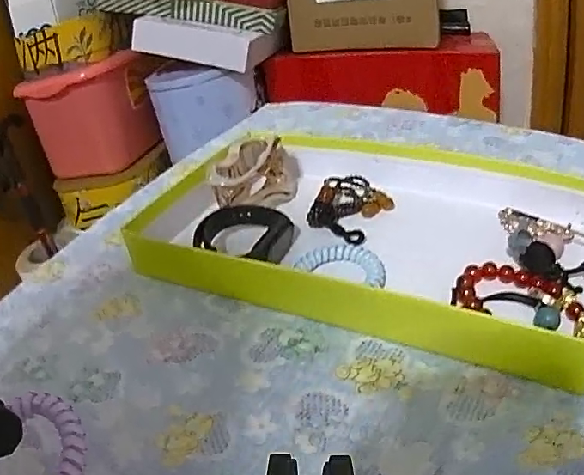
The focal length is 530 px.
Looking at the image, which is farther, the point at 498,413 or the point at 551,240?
the point at 551,240

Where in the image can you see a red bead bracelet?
(517, 277)

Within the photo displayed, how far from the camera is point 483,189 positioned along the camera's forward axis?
0.336 m

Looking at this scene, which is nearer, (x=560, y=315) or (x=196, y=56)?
(x=560, y=315)

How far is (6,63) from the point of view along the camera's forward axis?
848mm

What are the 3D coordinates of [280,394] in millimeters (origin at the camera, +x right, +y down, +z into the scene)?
(-5, 70, 230)

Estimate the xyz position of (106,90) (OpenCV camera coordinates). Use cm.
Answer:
(-31.4, -26.1, 84.8)

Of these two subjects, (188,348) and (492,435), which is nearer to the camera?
(492,435)

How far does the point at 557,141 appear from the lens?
16.49 inches

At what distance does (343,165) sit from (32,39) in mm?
727

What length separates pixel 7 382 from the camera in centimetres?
26.4

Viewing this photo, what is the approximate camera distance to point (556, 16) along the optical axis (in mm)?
833

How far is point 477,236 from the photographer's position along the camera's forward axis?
0.309 metres

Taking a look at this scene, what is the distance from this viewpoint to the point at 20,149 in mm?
879

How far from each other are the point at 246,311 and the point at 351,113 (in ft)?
0.961

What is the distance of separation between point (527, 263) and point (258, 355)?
5.98 inches

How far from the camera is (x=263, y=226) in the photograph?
0.344m

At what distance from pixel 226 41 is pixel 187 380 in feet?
2.149
